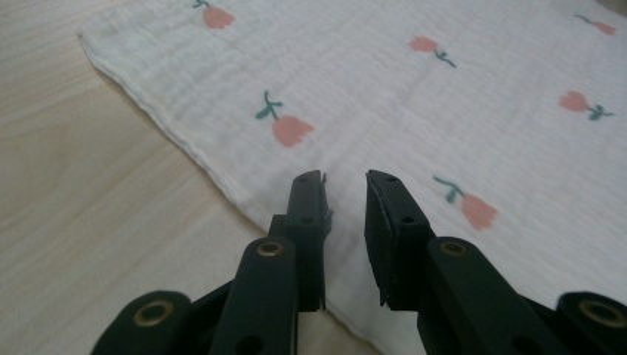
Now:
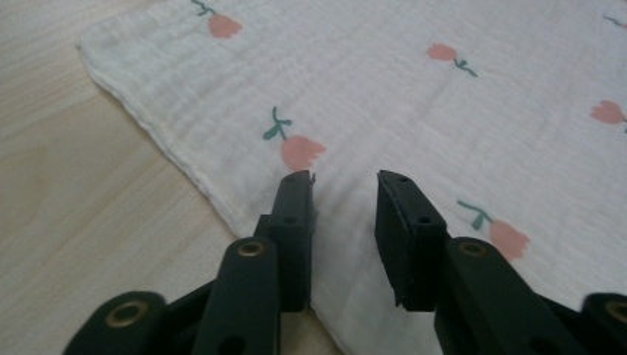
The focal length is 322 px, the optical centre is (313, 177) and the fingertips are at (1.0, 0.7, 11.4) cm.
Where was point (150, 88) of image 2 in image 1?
[148, 73]
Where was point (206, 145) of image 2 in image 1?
[202, 124]
